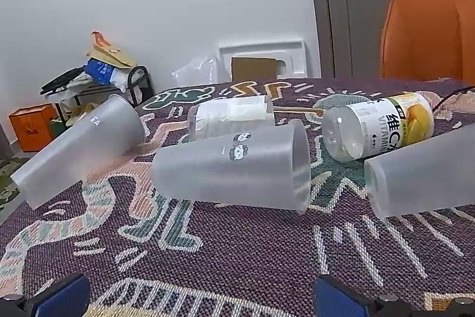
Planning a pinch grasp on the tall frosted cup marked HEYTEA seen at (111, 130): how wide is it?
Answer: 67 mm
